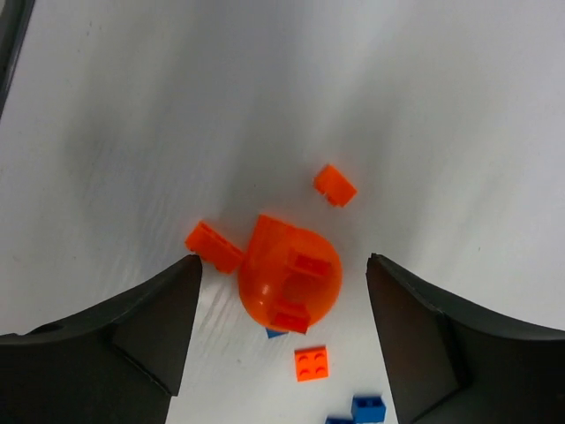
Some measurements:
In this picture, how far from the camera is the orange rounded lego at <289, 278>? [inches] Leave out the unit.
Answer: 5.7
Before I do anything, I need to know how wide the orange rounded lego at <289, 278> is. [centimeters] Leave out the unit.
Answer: 4.4
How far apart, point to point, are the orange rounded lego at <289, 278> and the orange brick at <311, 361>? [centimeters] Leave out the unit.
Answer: 5.4
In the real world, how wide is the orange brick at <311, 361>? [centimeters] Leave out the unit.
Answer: 1.6
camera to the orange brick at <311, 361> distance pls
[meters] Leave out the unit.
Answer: 0.171
